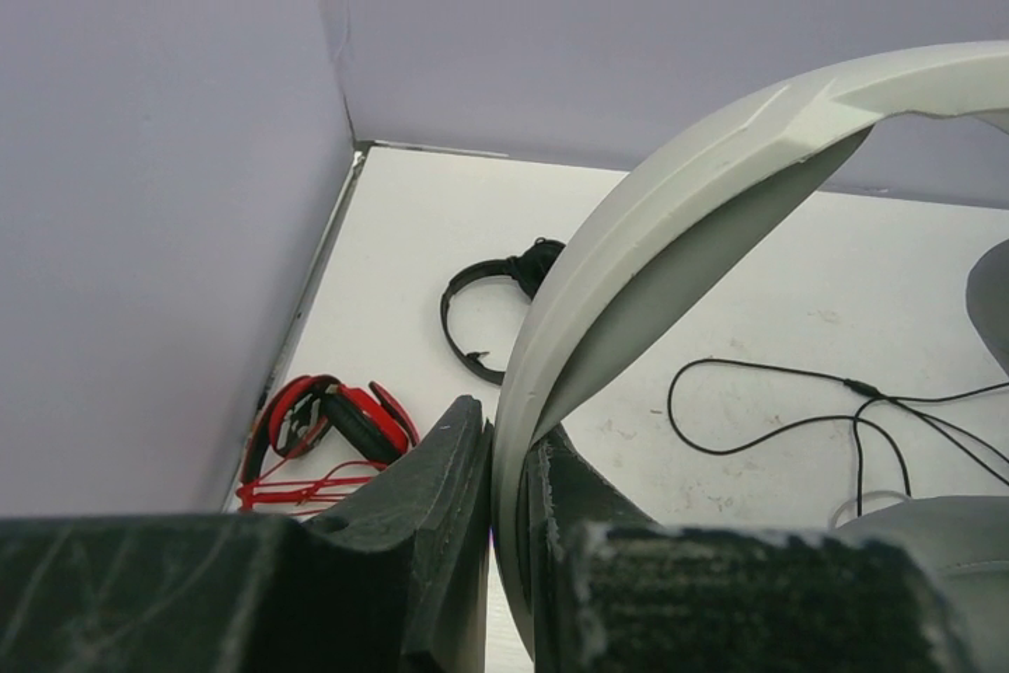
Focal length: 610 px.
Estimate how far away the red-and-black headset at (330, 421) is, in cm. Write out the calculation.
Real size: about 13.9 cm
Edge pixels: (253, 433), (405, 411)
Size in pixels = sqrt((405 - 253)^2 + (433 - 411)^2) = 154 px
Depth = focal length * real size / size in pixels = 610 * 13.9 / 154 = 55.1 cm
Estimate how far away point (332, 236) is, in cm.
75.8
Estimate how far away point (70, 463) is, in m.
0.41
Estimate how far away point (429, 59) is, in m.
0.72
